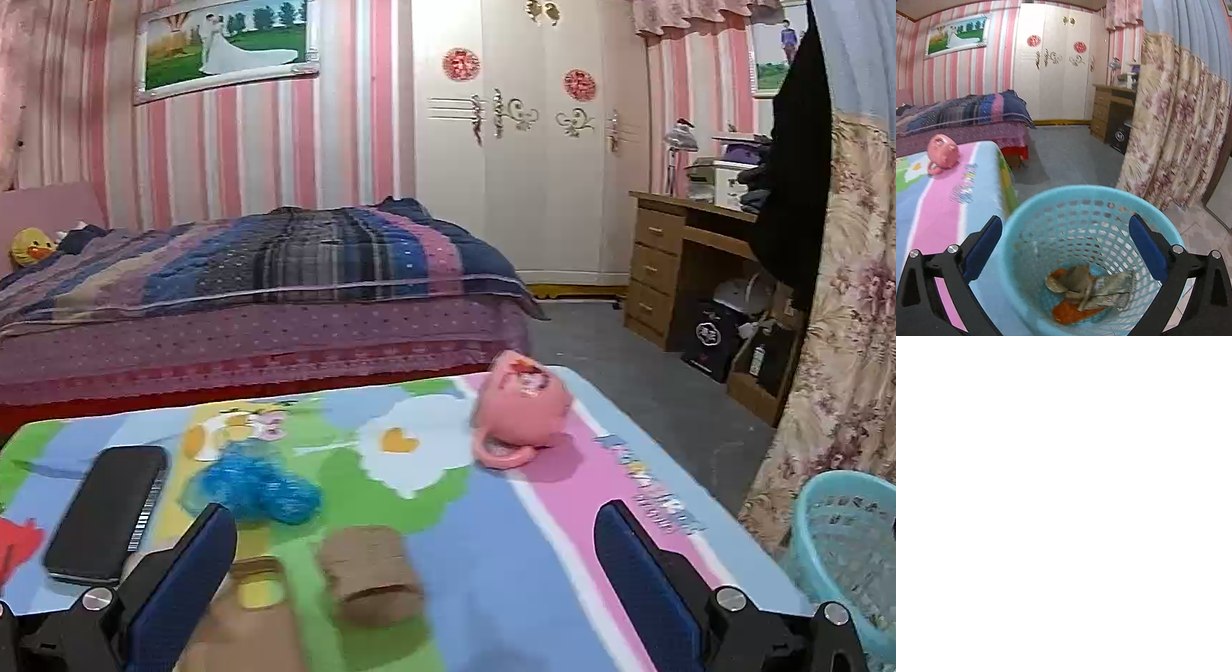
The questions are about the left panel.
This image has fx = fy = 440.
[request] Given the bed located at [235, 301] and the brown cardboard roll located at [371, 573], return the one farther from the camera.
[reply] the bed
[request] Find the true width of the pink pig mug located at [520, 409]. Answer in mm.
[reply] 81 mm
